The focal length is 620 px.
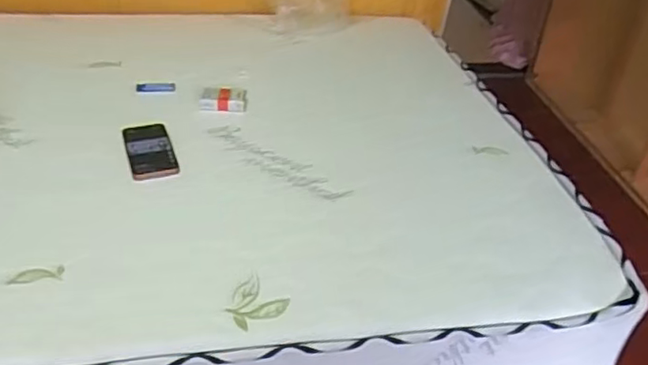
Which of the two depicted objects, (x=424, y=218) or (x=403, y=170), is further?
(x=403, y=170)

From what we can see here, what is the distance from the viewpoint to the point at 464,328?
818mm

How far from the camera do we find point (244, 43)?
1.447m

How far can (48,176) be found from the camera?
3.310 ft

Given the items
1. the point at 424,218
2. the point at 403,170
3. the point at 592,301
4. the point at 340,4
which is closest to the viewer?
the point at 592,301

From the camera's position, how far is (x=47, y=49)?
1.385 metres

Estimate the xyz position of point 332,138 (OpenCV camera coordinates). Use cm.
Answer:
(1.5, -8.1, 114.7)

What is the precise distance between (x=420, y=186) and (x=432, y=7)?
2.922 ft

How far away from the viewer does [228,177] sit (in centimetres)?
102.5

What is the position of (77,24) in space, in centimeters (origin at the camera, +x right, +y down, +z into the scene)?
(-62.5, -40.2, 157.6)

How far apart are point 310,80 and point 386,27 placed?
0.342 meters

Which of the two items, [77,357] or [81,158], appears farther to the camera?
[81,158]

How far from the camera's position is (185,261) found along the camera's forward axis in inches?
33.94

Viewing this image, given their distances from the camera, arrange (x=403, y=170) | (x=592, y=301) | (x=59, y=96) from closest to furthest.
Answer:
(x=592, y=301) < (x=403, y=170) < (x=59, y=96)

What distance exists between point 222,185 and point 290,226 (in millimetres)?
150

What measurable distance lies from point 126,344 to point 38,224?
0.274m

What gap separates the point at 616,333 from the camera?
903mm

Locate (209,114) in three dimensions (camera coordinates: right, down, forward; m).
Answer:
(-0.219, -0.128, 1.180)

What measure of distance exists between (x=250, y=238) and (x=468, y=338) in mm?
333

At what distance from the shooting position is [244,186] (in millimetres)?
1007

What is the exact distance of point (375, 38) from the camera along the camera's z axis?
4.818 feet

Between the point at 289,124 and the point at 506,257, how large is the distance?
477 mm
